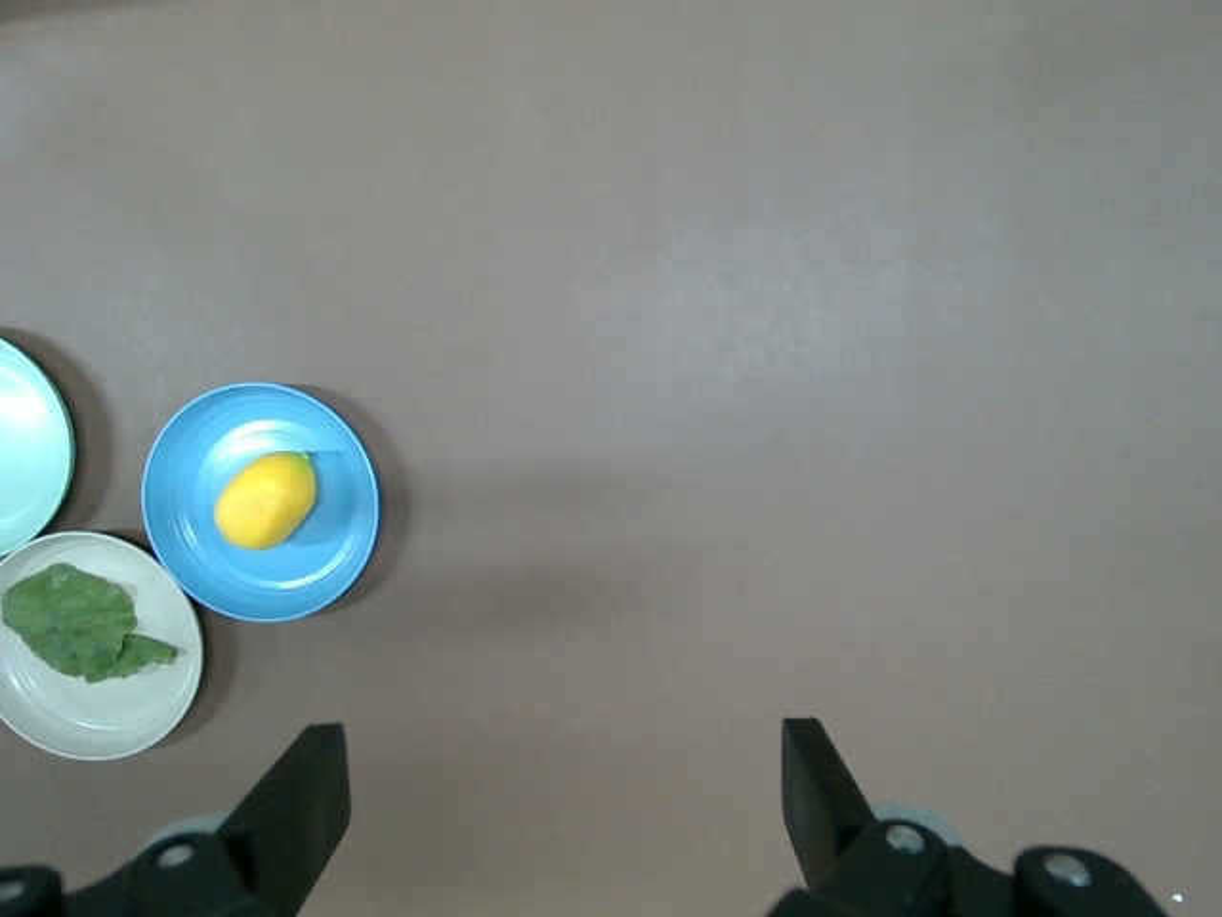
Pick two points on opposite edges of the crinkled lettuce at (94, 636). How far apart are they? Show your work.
Physical size ≈ 11.8 cm
Edge pixels: (32, 575), (131, 673)
Size in pixels = √((131 - 32)² + (673 - 575)²) = 139 px
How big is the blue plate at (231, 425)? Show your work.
Physical size ≈ 19.7 cm
Edge pixels: (260, 384), (260, 621)
Size in pixels = 621 - 384 = 237 px
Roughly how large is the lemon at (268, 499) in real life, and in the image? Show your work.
Physical size ≈ 8.7 cm
Edge pixels: (227, 541), (310, 458)
Size in pixels = √((310 - 227)² + (541 - 458)²) = 117 px
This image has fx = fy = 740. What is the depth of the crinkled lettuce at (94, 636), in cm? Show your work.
Distance = focal length · physical size / size in pixels = 740 · 11.8 / 139 = 62.8 cm
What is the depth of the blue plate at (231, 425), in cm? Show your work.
Distance = focal length · physical size / size in pixels = 740 · 19.7 / 237 = 61.5 cm
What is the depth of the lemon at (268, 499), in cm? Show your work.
Distance = focal length · physical size / size in pixels = 740 · 8.7 / 117 = 55.0 cm
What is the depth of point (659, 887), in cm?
64.7
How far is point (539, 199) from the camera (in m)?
0.596
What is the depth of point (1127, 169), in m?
0.575
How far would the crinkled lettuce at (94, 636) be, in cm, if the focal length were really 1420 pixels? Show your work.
Distance = focal length · physical size / size in pixels = 1420 · 11.8 / 139 = 120.5 cm
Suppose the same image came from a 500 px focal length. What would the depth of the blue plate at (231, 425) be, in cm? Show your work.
Distance = focal length · physical size / size in pixels = 500 · 19.7 / 237 = 41.6 cm
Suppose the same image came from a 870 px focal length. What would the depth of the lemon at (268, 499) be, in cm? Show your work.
Distance = focal length · physical size / size in pixels = 870 · 8.7 / 117 = 64.7 cm
